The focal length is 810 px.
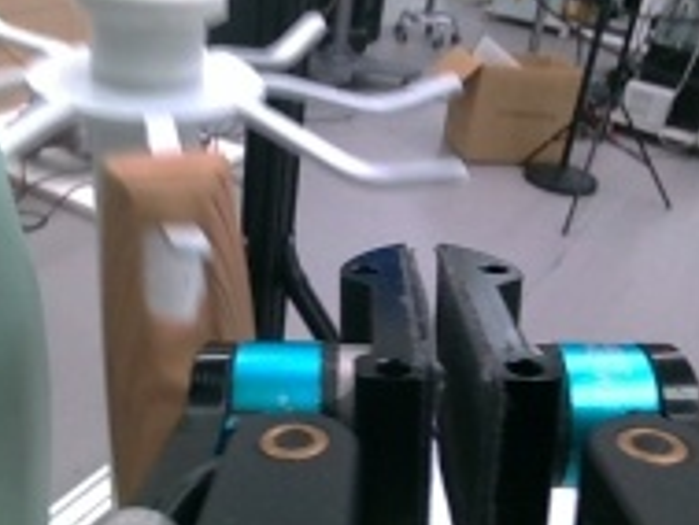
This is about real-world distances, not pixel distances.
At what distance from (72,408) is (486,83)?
6.403ft

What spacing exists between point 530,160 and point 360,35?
139.8 cm

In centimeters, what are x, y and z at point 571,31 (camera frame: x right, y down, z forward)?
(109.1, -113.7, 397.2)

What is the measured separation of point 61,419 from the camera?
61.79 inches

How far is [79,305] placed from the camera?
1929mm

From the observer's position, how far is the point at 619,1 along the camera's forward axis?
12.170 ft

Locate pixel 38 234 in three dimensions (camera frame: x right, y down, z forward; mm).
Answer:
(-855, -75, 2200)

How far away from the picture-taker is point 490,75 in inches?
115.34

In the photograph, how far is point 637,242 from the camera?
2.631m

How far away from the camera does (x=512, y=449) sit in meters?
0.079

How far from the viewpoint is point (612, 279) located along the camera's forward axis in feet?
7.769

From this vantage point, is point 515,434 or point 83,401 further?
point 83,401

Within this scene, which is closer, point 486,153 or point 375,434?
point 375,434

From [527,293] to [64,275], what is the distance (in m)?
1.235

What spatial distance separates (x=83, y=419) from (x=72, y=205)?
93.3 cm

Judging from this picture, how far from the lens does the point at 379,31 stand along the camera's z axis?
420.9 cm

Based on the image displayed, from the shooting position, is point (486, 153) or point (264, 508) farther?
point (486, 153)

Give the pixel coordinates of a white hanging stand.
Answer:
(149, 38)
